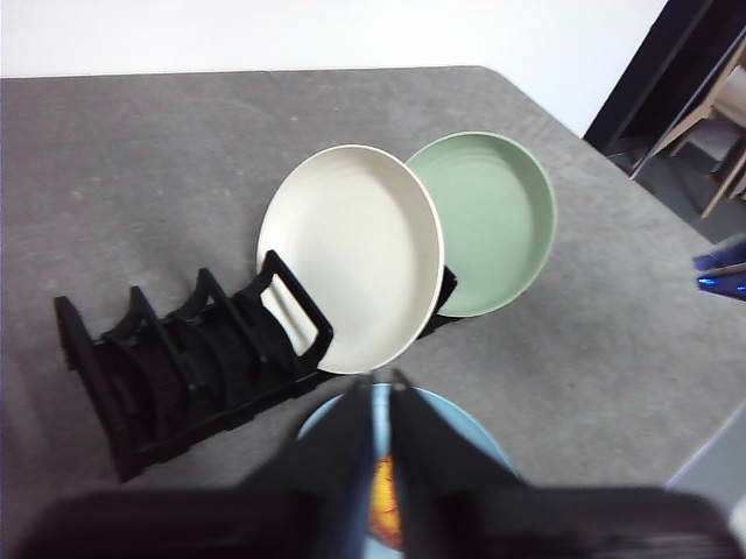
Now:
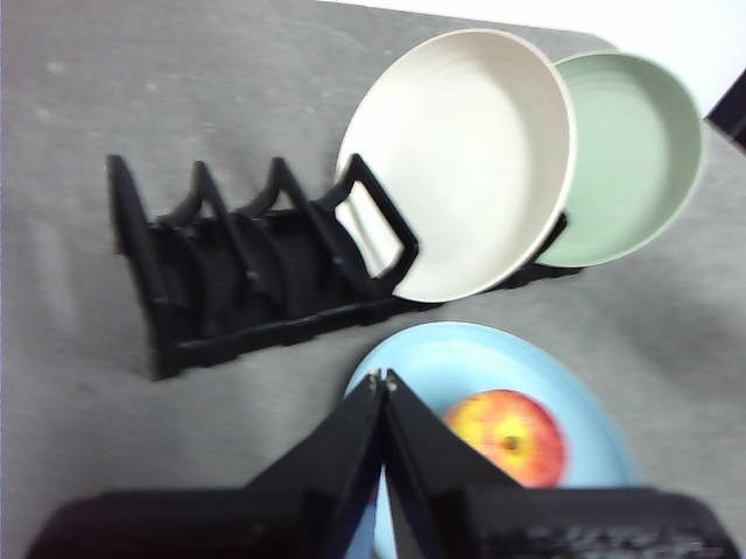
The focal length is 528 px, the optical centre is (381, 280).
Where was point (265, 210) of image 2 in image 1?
[197, 311]
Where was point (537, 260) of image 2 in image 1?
[438, 313]
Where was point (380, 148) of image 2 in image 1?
[292, 241]
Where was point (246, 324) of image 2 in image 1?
[192, 420]
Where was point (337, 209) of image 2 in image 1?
[261, 294]
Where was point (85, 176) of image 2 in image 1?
[28, 299]
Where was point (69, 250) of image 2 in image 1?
[26, 375]
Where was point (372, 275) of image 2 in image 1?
[298, 353]
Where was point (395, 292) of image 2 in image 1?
[319, 367]
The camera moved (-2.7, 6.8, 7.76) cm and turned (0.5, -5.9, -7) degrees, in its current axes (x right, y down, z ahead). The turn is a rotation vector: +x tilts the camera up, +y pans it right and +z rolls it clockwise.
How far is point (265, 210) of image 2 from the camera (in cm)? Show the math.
Same point in image 1: (197, 311)
Lens distortion: small
Without the rotation = (197, 311) rotated by (-0.5, 5.9, 7) degrees = (253, 296)
Shift in y = 296 - 210 = 86 px
Pixels from centre = 296 - 280 = 16 px
Depth = (focal length × move down - pixels from centre × move ahead) / shift = (528 × 6.8 - 16 × 7.76) / 86 = (3590.4 - 124.16) / 86 = 3466.24 / 86 = 40.3 cm
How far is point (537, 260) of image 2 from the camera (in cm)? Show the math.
Same point in image 1: (438, 313)
Lens distortion: small
Without the rotation = (438, 313) rotated by (-0.5, 5.9, 7) degrees = (489, 328)
Shift in y = 328 - 260 = 68 px
Pixels from centre = 328 - 280 = 48 px
Depth = (focal length × move down - pixels from centre × move ahead) / shift = (528 × 6.8 - 48 × 7.76) / 68 = (3590.4 - 372.48) / 68 = 3217.92 / 68 = 47.3 cm
